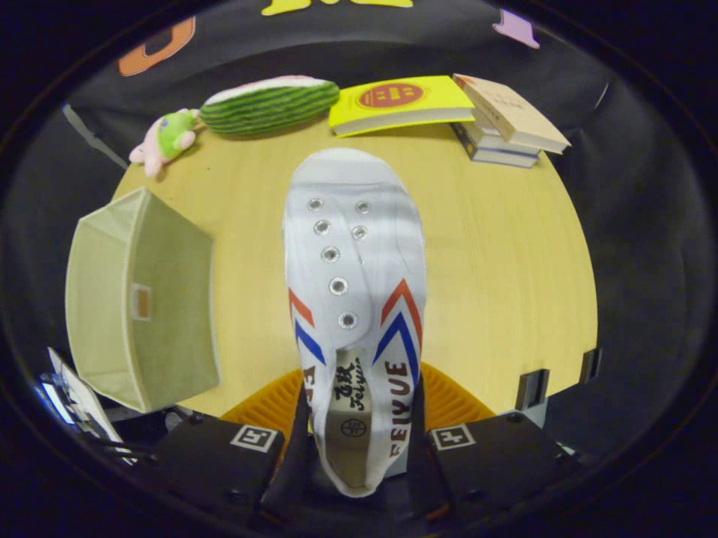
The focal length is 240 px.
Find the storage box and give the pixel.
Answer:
(143, 299)

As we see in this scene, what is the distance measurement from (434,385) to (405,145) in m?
0.223

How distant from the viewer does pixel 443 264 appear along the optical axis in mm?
154

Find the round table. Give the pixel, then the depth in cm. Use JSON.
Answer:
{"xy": [505, 284], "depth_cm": 14.7}

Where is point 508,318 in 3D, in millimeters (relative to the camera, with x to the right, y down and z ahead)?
(102, 38, 138)

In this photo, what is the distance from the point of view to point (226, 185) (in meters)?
0.188

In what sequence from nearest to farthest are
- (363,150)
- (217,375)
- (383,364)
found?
(383,364) → (217,375) → (363,150)

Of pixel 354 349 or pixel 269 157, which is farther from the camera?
pixel 269 157

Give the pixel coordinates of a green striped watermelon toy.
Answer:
[270,104]

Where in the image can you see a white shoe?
(356, 254)

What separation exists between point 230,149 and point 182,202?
87 mm

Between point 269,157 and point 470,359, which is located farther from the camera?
point 269,157

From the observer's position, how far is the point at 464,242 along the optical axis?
0.159m

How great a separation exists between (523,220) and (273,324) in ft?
0.714

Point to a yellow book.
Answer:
(401, 104)

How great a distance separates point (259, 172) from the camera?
0.626 feet

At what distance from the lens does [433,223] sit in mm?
165

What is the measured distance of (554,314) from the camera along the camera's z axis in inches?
5.34

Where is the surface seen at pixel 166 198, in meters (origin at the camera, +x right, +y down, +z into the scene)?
(-0.212, -0.091, 0.190)

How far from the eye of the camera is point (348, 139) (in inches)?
7.96

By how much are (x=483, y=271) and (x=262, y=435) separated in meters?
0.164

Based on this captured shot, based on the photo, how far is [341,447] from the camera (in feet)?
0.311
